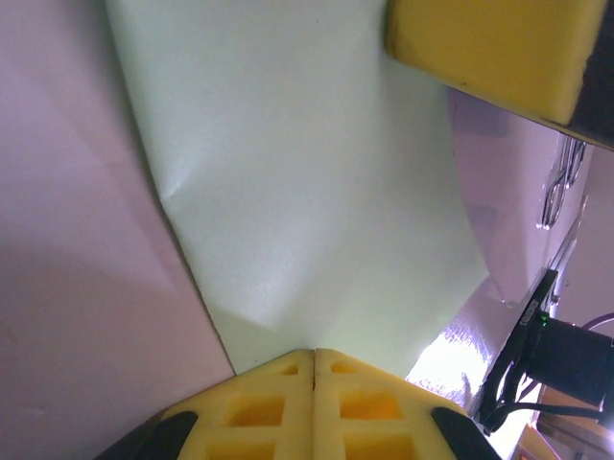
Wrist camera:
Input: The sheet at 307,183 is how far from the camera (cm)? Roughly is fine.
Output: 8 cm
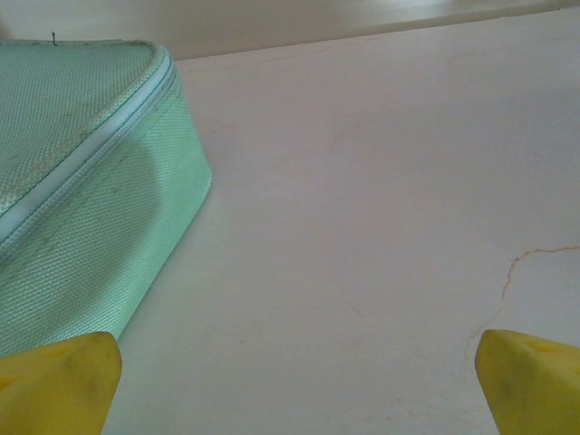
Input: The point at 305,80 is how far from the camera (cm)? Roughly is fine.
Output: 33 cm
